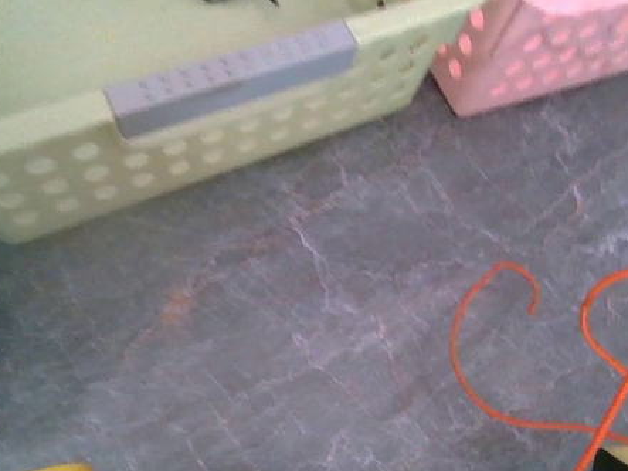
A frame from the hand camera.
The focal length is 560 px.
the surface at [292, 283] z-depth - 23.5cm
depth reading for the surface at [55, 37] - 26.7cm
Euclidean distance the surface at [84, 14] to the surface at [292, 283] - 16.4cm
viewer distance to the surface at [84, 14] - 27.4cm
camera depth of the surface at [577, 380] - 23.1cm
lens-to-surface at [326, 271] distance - 23.9cm
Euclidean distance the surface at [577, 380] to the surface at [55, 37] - 28.1cm
